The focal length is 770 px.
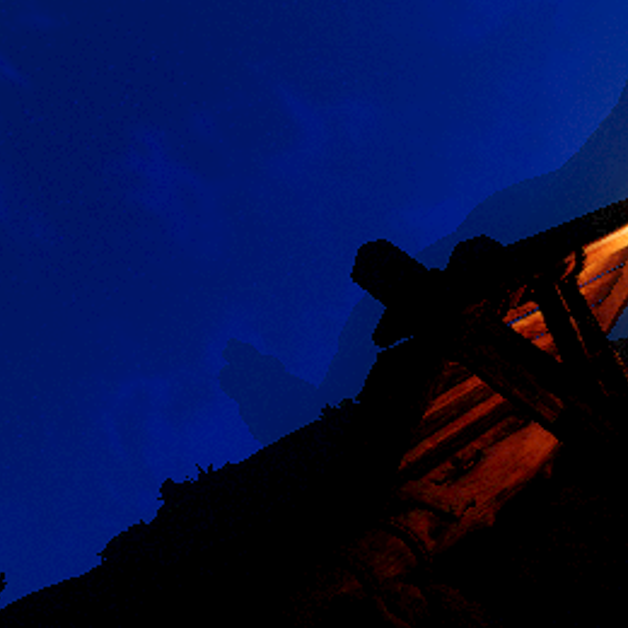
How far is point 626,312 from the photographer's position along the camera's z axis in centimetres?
7213

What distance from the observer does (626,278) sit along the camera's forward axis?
7.58m

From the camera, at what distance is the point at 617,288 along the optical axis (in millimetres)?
7663

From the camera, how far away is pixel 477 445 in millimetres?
7121

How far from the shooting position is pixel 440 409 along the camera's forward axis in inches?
224

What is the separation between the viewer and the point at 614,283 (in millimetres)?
7608
